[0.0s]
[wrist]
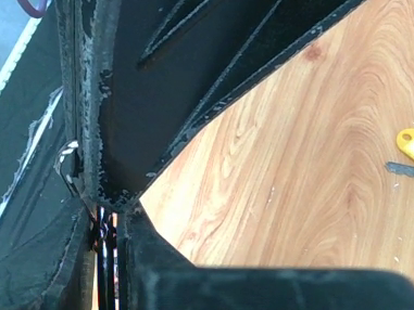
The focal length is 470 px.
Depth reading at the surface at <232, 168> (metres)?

0.370

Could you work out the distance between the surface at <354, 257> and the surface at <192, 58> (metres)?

0.285

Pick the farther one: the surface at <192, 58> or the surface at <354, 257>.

surface at <354, 257>

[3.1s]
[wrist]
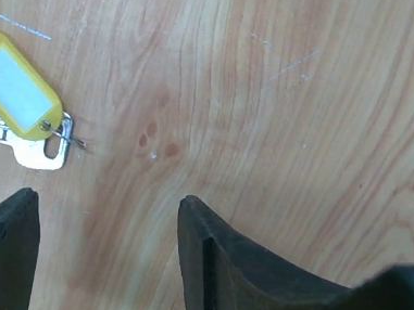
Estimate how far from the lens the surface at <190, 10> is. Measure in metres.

0.174

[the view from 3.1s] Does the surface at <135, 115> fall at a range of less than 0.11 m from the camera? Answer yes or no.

no

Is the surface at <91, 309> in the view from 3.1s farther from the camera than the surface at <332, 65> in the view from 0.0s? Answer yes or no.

no

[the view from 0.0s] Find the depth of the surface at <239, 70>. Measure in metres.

0.104

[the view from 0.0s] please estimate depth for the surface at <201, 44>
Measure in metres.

0.096

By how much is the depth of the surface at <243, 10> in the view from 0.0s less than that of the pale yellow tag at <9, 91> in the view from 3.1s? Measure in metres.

0.066

